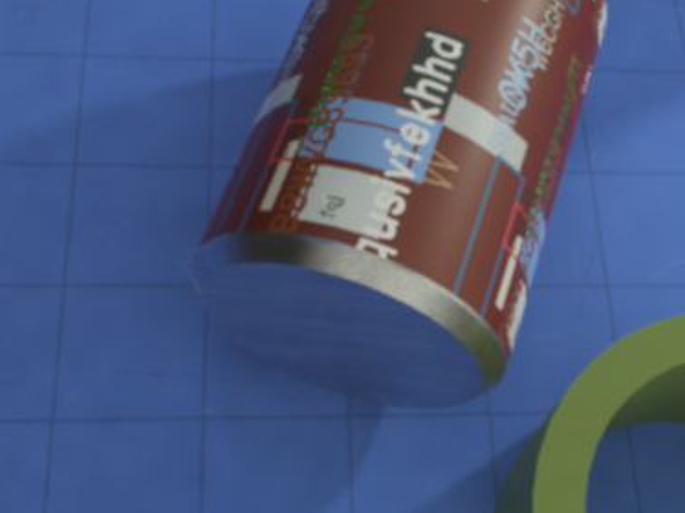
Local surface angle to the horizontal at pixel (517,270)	61°
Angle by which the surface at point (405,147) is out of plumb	87°
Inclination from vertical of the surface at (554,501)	90°
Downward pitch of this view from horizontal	63°
